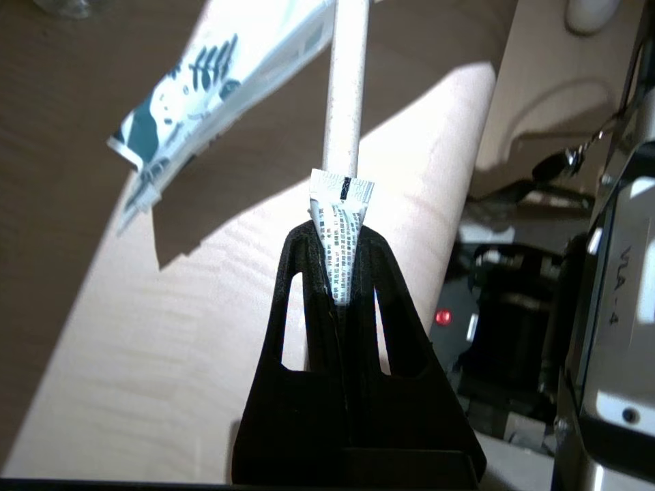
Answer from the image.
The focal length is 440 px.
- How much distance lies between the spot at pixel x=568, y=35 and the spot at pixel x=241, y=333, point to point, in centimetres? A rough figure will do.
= 122
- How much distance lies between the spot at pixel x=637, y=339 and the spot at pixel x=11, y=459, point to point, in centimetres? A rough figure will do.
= 40
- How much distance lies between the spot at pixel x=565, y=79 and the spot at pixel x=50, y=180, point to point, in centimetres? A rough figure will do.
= 118
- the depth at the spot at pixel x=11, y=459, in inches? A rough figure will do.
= 9
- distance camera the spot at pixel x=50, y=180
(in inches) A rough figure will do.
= 11
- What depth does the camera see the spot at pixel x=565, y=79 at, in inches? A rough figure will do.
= 44
